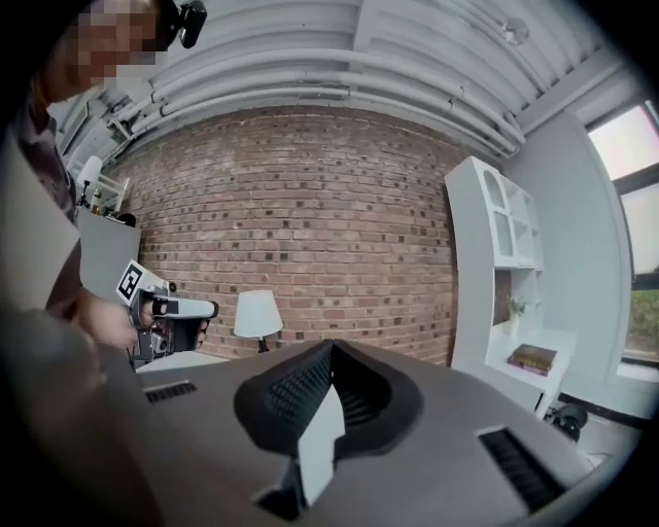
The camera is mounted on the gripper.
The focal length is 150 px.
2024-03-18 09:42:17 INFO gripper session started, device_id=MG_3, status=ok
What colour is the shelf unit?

The shelf unit is white.

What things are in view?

Person, handheld gripper, lamp, shelf unit, books, window

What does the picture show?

A wide-angle view of a room with a brick wall, where a person holds a gripper device near a lamp and a shelf unit.

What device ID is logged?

The logged device ID is MG_3.

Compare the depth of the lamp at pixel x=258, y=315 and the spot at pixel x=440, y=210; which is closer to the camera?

lamp at pixel x=258, y=315

